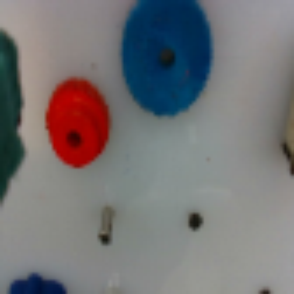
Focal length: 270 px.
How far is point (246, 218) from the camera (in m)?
0.340
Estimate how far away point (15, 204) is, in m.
0.355
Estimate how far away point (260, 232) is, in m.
0.347
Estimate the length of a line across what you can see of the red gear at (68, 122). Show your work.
True size ≈ 6.6 cm
Endpoints: (47, 122), (106, 122)
Size in the image = 106 − 47 = 59 px
